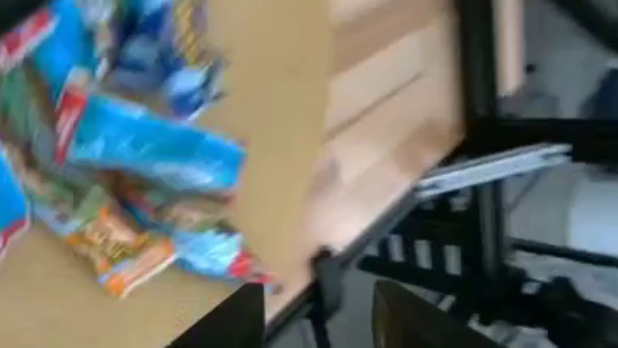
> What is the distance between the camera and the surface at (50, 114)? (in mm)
215
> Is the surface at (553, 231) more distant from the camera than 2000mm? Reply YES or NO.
YES
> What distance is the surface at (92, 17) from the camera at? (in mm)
220
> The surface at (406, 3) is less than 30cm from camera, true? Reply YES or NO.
NO
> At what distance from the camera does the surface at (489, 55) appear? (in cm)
58.0
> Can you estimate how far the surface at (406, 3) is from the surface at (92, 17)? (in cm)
31.8
